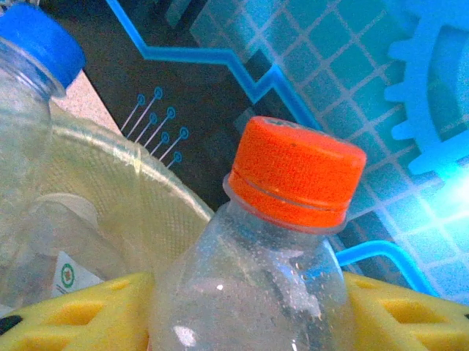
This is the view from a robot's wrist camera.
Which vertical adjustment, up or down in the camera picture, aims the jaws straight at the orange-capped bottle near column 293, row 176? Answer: Up.
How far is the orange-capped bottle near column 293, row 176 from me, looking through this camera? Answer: 68 millimeters.
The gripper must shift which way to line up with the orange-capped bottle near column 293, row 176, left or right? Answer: Right.
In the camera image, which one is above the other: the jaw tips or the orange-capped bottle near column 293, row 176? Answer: The orange-capped bottle near column 293, row 176.
